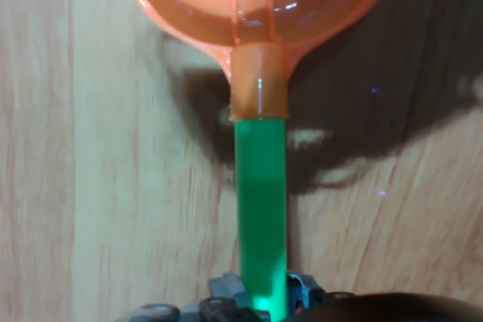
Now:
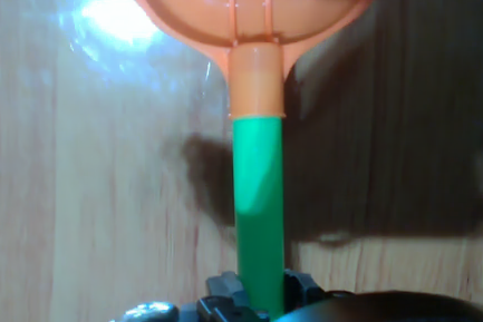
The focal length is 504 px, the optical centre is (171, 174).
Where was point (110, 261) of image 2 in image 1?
[133, 214]
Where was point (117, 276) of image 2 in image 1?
[140, 228]
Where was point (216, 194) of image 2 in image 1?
hidden
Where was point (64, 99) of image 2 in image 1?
[82, 54]
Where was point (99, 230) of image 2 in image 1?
[122, 185]
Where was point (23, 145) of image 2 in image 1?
[39, 101]
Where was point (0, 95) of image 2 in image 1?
[9, 48]
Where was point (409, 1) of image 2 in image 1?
out of view
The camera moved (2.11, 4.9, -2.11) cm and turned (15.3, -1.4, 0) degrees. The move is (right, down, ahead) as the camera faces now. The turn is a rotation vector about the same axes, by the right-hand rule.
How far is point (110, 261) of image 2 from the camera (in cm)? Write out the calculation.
In image 1: (133, 214)
Lens distortion: small
Corrected for the turn = (133, 214) rotated by (-15.3, 1.4, 0) degrees = (144, 356)
Shift in y = 356 - 261 = 95 px
Pixels from centre = 356 - 174 = 182 px
Depth = (focal length * move down - pixels from centre * move ahead) / shift = (504 * 4.9 - 182 * (-2.11)) / 95 = (2469.6 - (-384.02)) / 95 = 2853.62 / 95 = 30.0 cm
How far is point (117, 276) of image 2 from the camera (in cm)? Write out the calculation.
In image 1: (140, 228)
Lens distortion: small
Corrected for the turn = (140, 228) rotated by (-15.3, 1.4, 0) degrees = (151, 372)
Shift in y = 372 - 276 = 96 px
Pixels from centre = 372 - 174 = 198 px
Depth = (focal length * move down - pixels from centre * move ahead) / shift = (504 * 4.9 - 198 * (-2.11)) / 96 = (2469.6 - (-417.78)) / 96 = 2887.38 / 96 = 30.1 cm
